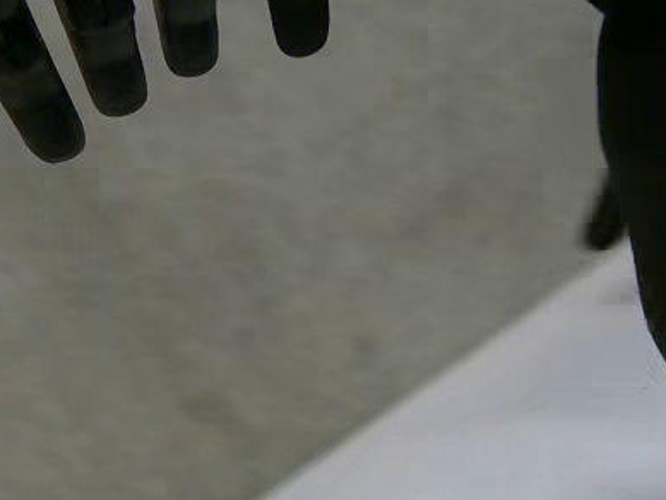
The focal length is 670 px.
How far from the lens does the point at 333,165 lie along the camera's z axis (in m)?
0.74

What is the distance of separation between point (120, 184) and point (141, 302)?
114mm

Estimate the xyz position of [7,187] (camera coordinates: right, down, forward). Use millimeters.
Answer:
(-291, -56, 601)

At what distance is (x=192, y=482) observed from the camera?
624mm

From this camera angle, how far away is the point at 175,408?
0.63 metres

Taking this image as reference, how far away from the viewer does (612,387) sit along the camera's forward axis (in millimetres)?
490

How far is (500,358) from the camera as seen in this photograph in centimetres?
69.3

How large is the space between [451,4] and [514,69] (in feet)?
0.37

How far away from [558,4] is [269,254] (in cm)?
53.7

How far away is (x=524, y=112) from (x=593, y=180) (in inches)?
5.26

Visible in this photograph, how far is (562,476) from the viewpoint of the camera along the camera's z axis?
40.4 cm

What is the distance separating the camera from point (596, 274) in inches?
32.47

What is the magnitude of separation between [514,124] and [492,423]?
1.461 ft

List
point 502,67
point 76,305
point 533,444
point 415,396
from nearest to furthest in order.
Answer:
point 533,444 < point 76,305 < point 415,396 < point 502,67

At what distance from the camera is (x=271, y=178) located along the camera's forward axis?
2.323 ft

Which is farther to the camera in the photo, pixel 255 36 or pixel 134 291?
pixel 255 36

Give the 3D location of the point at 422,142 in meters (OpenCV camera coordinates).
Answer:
(0.103, -0.122, 0.793)

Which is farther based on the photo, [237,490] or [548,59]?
[548,59]

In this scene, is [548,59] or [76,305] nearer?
[76,305]

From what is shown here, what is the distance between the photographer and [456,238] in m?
0.79

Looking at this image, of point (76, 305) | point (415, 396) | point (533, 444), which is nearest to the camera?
point (533, 444)

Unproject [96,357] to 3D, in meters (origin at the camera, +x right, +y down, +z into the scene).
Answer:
(-0.217, 0.098, 0.607)

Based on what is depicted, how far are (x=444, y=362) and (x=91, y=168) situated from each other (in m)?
0.43
